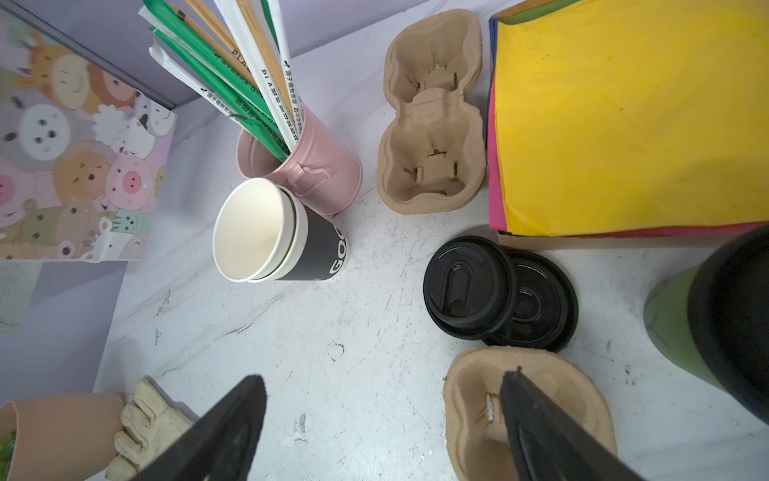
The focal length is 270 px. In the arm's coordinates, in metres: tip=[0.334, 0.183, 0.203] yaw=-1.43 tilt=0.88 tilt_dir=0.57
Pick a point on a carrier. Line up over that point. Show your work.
Carrier: at (553, 375)
Going straight down, the gripper lands at: (460, 356)
Offset right in the picture ~ 0.063 m
Offset up in the picture ~ -0.010 m
Picture right, in the arm's axes = (cos(yaw), sin(yaw)) = (cos(-1.43), sin(-1.43)) = (0.140, -0.990)
Picture up, in the arm's axes = (-sin(yaw), cos(yaw)) = (0.990, 0.140)
Move = offset right * picture right + offset up * picture up = 0.063 * (0.140, -0.990) + (-0.010) * (0.990, 0.140) = (-0.001, -0.064) m
Target = tip + move = (0.334, 0.183) + (-0.001, -0.064) = (0.333, 0.119) m
Distance to move = sqrt((-0.001)**2 + (-0.064)**2) = 0.064 m
Lined up to begin with (within 0.02 m)? 0.064 >= 0.02, so no
